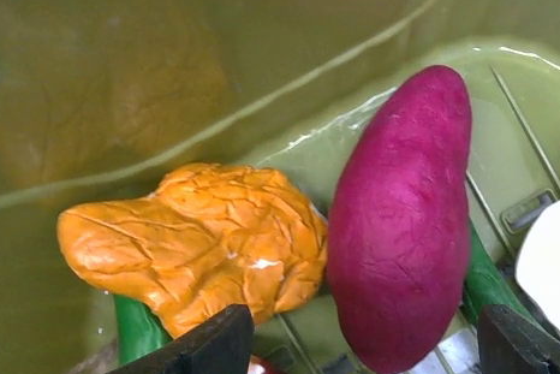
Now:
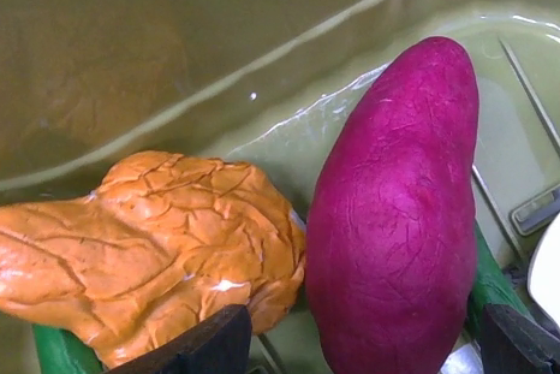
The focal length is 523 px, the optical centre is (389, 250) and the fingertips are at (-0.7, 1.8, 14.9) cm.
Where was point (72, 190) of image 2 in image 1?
[135, 188]
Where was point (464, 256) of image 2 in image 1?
[459, 244]
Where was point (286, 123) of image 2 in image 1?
[310, 136]
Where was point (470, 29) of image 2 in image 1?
[466, 59]
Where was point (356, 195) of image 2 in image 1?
[369, 192]
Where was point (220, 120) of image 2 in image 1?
[256, 133]
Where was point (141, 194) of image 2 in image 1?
[190, 190]
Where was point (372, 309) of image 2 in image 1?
[382, 286]
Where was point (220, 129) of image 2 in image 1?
[255, 140]
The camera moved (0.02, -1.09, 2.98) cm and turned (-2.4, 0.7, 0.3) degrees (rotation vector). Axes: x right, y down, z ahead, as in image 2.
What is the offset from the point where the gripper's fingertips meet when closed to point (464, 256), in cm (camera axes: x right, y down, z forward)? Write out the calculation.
In image 1: (459, 244)
Lens distortion: small
With the camera's turn undone = (459, 244) rotated by (2.4, -0.7, -0.3) degrees = (453, 222)
Shift in y = 222 − 256 = -34 px
Pixels from centre = 222 − 250 = -28 px
Depth = (focal length × move down − pixels from centre × move ahead) ÷ shift = (523 × (-1.09) − (-28) × 2.98) ÷ (-34) = (-570.07 − (-83.44)) ÷ (-34) = -486.63 ÷ (-34) = 14.3 cm
Right of the camera = (x − centre x) × depth ÷ focal length = (464 − 389) × 14.3 ÷ 523 = 2.1 cm
Down from the camera = (y − centre y) × depth ÷ focal length = (256 − 250) × 14.3 ÷ 523 = 0.2 cm
Offset = (right, down, depth) − fingertips = (2.1, 0.2, 14.3) − (-0.7, 1.8, 14.9) = (2.8, -1.6, -0.6) cm
Would closing now pinch that exact spot? maybe
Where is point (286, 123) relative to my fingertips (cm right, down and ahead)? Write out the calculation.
In image 1: (310, 136)
Lens distortion: small
With the camera's turn undone = (310, 136) rotated by (2.4, -0.7, -0.3) degrees = (302, 113)
Shift in x = 302 − 286 = 16 px
Pixels from centre = 302 − 389 = -87 px
Depth = (focal length × move right − pixels from centre × move ahead) ÷ shift = (523 × 0.02 − (-87) × 2.98) ÷ 16 = (10.46 − (-259.26)) ÷ 16 = 269.72 ÷ 16 = 16.9 cm
Right of the camera = (x − centre x) × depth ÷ focal length = (286 − 389) × 16.9 ÷ 523 = -3.3 cm
Down from the camera = (y − centre y) × depth ÷ focal length = (123 − 250) × 16.9 ÷ 523 = -4.1 cm
Offset = (right, down, depth) − fingertips = (-3.3, -4.1, 16.9) − (-0.7, 1.8, 14.9) = (-2.6, -5.9, 2.0) cm
Would closing now pinch that exact spot? no
